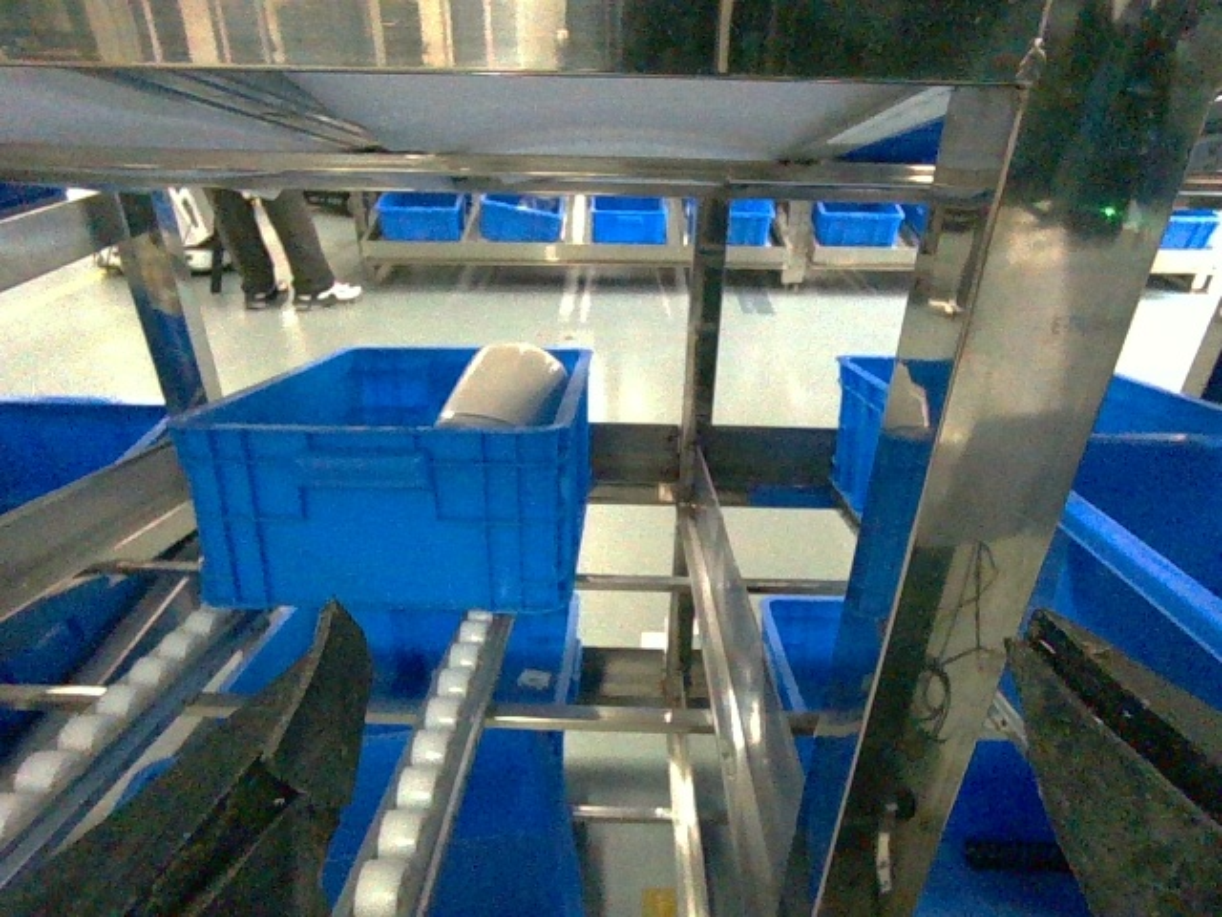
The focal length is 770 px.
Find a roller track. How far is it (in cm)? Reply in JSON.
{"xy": [440, 746], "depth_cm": 51.0}
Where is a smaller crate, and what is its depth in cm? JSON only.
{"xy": [382, 478], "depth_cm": 61.0}
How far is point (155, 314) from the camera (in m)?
0.934
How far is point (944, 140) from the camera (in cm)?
19.1
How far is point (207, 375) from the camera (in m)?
0.976
